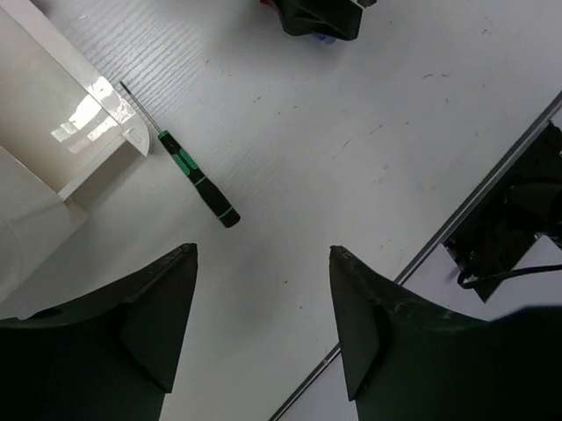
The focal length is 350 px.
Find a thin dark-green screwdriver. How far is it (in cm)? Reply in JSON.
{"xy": [209, 192], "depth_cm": 29.9}
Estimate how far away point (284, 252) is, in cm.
34.2
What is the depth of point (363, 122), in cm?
34.2
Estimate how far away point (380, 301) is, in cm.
8.5
